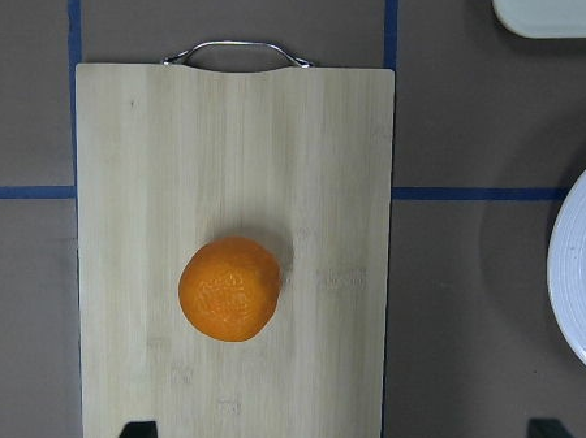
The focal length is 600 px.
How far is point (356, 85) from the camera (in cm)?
45.6
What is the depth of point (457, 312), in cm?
48.4
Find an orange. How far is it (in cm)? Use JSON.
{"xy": [228, 289], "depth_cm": 40.7}
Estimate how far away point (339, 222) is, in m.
0.469
